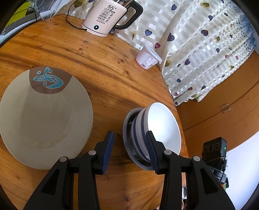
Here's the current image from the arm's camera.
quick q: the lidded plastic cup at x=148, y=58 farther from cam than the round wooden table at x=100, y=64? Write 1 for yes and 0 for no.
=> 1
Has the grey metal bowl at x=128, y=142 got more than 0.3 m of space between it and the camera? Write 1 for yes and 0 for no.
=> 0
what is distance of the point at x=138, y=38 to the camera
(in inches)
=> 21.1 in.
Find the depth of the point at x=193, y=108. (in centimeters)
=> 94.3 cm.
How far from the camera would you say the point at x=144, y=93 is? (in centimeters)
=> 33.5 cm.
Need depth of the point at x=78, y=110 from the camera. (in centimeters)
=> 12.9 cm.
